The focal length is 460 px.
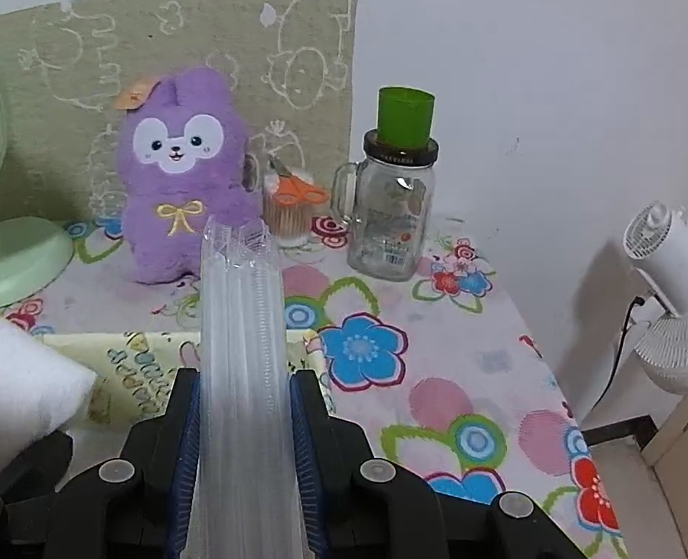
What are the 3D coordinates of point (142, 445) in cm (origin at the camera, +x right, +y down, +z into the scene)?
(-4.1, 3.5, 8.4)

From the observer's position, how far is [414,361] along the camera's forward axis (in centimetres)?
38.9

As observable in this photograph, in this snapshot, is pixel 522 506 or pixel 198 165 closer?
pixel 522 506

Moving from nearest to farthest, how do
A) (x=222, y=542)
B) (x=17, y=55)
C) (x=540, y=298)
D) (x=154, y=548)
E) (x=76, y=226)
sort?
(x=154, y=548) → (x=222, y=542) → (x=17, y=55) → (x=76, y=226) → (x=540, y=298)

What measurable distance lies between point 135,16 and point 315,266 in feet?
1.117

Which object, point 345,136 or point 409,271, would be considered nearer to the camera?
point 409,271

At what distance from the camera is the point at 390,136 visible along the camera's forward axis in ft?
1.323

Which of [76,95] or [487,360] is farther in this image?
[76,95]

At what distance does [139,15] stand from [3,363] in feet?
1.456

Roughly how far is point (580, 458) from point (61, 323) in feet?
1.567

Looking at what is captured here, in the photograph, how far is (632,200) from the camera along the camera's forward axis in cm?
64.9

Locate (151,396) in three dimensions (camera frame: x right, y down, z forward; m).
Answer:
(-0.119, 0.075, 0.263)

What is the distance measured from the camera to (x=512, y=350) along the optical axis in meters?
0.412

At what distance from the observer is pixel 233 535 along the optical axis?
0.101 m

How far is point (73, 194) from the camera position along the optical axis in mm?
504

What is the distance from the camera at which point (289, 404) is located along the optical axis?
11.7 cm

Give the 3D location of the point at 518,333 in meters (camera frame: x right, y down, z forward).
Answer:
(0.175, 0.053, 0.430)

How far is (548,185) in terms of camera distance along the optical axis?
608 millimetres

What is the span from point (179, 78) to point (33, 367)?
416 mm

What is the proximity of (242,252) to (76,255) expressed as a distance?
41.7 centimetres

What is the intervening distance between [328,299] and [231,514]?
1.129ft

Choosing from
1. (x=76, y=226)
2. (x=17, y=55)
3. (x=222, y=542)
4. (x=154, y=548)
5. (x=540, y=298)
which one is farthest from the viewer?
(x=540, y=298)

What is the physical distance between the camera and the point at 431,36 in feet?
1.538
